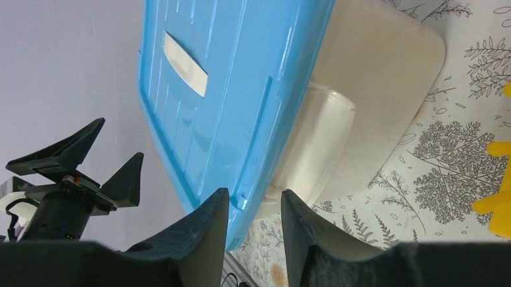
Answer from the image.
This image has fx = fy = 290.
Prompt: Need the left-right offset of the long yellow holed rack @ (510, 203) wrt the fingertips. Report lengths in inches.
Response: right 6.3 in

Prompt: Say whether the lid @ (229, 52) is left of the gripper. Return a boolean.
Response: true

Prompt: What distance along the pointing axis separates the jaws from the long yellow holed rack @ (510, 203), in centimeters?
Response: 1.1 cm

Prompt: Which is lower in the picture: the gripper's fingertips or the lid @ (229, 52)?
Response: the gripper's fingertips

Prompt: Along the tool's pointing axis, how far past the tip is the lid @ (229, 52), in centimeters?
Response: 9.4 cm

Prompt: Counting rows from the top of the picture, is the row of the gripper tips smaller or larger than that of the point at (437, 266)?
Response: smaller

